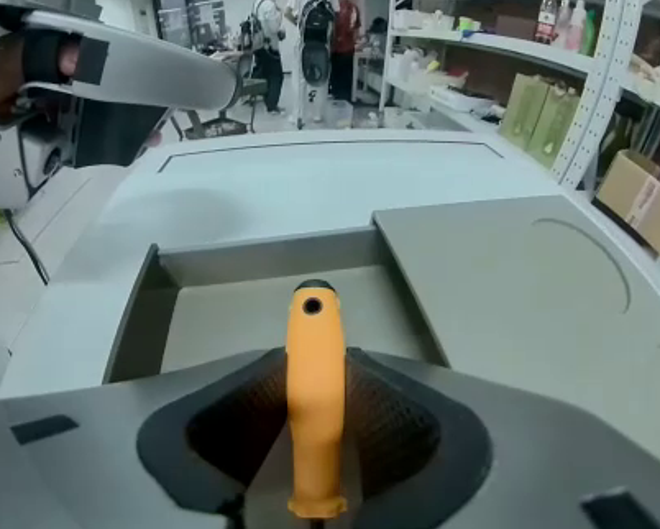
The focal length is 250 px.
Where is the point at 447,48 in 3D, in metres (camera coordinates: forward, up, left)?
(1.690, 1.954, -1.135)

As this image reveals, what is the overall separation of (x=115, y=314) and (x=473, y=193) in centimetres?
35.0

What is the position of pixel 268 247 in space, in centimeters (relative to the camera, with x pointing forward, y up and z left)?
(14.5, 1.0, 3.7)

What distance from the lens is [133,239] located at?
0.604 ft

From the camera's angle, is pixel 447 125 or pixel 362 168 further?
pixel 447 125

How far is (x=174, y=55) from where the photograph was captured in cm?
7.1

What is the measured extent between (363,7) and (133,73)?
383.4cm

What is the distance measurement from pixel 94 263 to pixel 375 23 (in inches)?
149.41

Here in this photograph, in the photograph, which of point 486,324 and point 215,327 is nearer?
point 486,324

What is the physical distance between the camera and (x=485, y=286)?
10.9 cm

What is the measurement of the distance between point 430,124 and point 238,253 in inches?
67.99

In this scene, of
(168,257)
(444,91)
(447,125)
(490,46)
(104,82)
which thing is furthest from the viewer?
(447,125)

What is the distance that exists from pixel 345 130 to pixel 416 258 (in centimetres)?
32.2

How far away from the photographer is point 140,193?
23.3 cm

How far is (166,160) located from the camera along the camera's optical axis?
0.286m

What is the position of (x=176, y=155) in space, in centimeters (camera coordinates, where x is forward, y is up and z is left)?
(29.5, 15.2, 21.9)

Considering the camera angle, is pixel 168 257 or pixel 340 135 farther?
pixel 340 135

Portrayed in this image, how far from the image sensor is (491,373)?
0.270 ft

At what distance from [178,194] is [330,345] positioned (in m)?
0.231

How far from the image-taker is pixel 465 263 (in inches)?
4.62

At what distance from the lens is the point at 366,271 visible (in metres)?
0.168

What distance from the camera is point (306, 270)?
0.164 metres

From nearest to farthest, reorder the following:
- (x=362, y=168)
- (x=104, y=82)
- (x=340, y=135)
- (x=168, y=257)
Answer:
(x=104, y=82) → (x=168, y=257) → (x=362, y=168) → (x=340, y=135)
